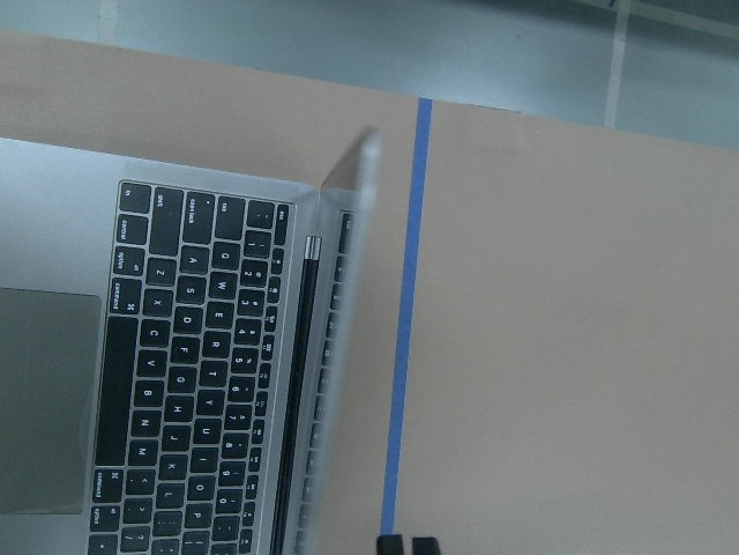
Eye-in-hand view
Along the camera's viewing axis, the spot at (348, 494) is 39 centimeters out.
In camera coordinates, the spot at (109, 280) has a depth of 33 centimeters.
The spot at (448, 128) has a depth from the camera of 39 centimeters.
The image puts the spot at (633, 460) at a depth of 46 centimeters.
